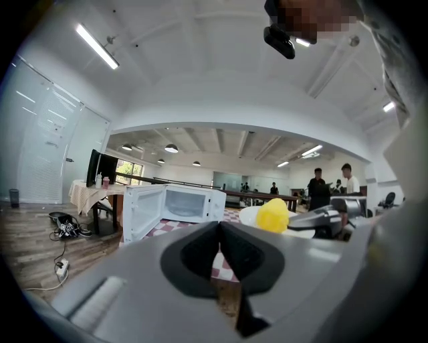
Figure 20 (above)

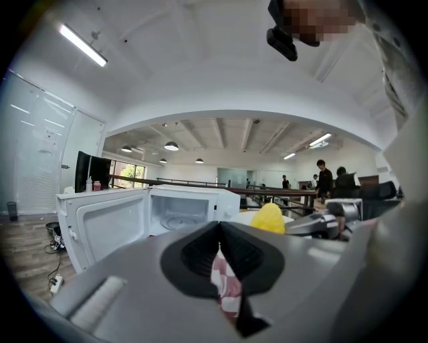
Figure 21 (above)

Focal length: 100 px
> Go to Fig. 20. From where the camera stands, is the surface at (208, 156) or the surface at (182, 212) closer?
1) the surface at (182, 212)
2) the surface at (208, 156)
1
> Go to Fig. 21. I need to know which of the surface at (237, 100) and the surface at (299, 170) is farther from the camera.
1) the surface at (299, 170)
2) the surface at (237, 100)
1
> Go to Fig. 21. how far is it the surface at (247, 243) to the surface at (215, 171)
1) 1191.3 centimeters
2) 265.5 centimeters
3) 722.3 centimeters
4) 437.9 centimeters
4
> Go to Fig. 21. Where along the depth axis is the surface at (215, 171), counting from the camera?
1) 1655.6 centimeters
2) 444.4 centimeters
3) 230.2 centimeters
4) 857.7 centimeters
2
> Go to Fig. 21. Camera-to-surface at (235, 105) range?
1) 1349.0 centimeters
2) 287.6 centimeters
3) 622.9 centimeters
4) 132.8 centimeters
4
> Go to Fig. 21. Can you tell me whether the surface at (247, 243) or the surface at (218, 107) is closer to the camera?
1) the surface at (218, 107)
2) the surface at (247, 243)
2
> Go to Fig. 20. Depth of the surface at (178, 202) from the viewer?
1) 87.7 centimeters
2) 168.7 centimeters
1
